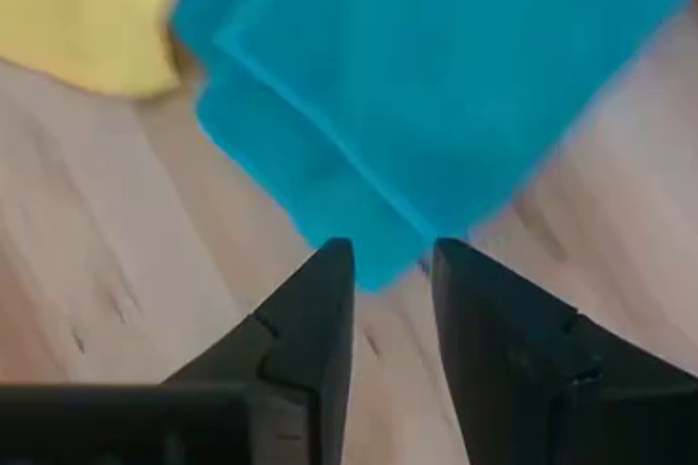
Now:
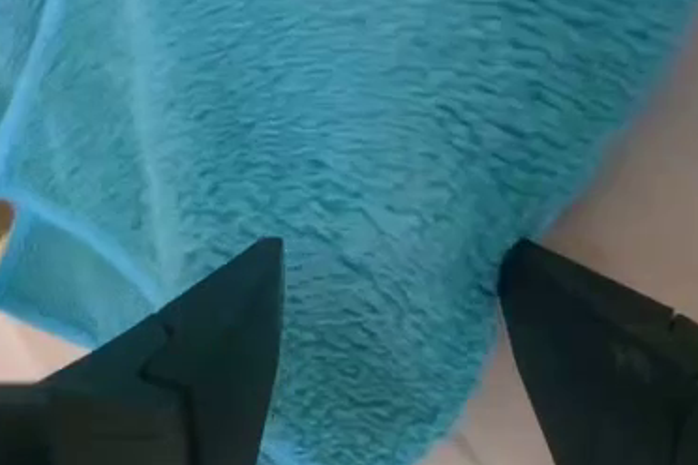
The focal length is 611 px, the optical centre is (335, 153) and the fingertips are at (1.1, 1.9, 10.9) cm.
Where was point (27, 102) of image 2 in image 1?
[267, 2]
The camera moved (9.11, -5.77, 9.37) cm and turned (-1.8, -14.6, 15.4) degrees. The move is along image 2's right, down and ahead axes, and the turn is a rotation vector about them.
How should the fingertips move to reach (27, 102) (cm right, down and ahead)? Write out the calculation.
Match in image 1: (267, 2)
Lens distortion: small
Without the rotation = (267, 2) rotated by (1.8, 14.6, -15.4) degrees = (381, -15)
Disparity in x = 381 - 27 = 354 px
Pixels from centre = 381 - 335 = 46 px
Depth = (focal length * move right - pixels from centre * move ahead) / disparity = (611 * 9.11 - 46 * 9.37) / 354 = (5566.21 - 431.02) / 354 = 5135.19 / 354 = 14.5 cm
Right of the camera = (x - centre x) * depth / focal length = (27 - 335) * 14.5 / 611 = -7.3 cm
Down from the camera = (y - centre y) * depth / focal length = (102 - 153) * 14.5 / 611 = -1.2 cm
Offset = (right, down, depth) - fingertips = (-7.3, -1.2, 14.5) - (1.1, 1.9, 10.9) = (-8.4, -3.1, 3.6) cm
Is that point where the fingertips would close? no
